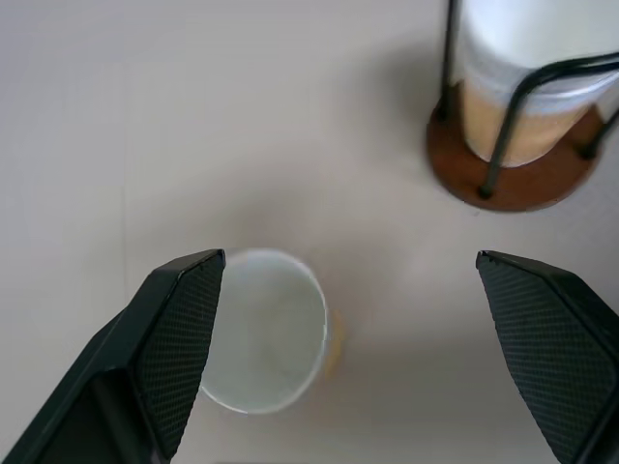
- the point at (x=557, y=227) z-depth: 8.8 inches
- the point at (x=566, y=94) distance from lens: 6.4 inches
- distance camera to the point at (x=505, y=314): 3.6 inches
- the point at (x=381, y=100) behind the point at (x=546, y=400) (depth): 7.9 inches
- estimated depth of the point at (x=520, y=35): 6.1 inches
